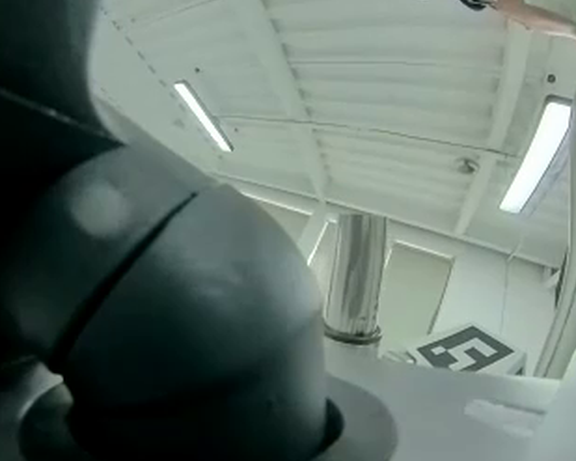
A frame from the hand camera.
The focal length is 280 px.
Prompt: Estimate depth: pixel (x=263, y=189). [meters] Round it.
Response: 4.62

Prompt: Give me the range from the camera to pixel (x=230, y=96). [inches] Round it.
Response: 122

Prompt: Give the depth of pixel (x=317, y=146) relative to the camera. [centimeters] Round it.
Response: 329

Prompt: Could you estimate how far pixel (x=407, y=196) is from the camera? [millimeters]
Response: 3399

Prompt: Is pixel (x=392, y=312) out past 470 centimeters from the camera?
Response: No

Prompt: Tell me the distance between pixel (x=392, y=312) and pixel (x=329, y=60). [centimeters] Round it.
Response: 287

